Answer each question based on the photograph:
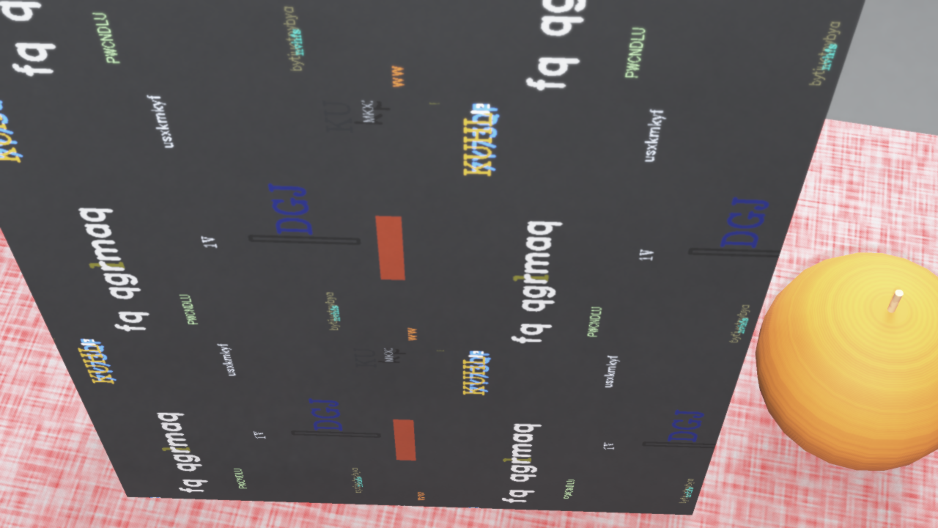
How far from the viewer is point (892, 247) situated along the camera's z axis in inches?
22.31

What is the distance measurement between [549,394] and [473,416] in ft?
0.090

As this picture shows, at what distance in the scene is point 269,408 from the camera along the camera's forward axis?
0.448 meters

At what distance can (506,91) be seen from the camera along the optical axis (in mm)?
317

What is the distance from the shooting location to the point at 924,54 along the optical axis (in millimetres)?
1517

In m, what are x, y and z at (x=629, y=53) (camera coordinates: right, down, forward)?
(0.033, -0.044, 0.305)

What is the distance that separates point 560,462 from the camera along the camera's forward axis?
473mm

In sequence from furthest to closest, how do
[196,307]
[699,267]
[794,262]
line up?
[794,262], [196,307], [699,267]

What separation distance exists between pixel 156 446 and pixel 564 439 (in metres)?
0.132

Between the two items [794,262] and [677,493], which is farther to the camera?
[794,262]

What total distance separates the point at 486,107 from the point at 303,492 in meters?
0.219

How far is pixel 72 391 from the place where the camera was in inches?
20.92

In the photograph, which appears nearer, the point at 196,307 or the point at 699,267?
the point at 699,267

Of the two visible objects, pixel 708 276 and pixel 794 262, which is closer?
pixel 708 276

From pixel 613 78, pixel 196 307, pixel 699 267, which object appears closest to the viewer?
pixel 613 78

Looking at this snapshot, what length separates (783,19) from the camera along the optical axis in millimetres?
295

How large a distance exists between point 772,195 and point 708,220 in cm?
1.7

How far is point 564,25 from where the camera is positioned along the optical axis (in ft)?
0.979

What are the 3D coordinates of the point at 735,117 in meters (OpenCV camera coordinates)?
(0.058, -0.032, 0.322)

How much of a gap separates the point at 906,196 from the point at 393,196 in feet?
0.979

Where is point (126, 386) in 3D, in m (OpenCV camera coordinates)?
(-0.102, 0.036, 0.438)

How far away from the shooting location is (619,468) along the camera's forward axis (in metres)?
0.476

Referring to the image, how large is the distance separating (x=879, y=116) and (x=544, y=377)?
113.2cm
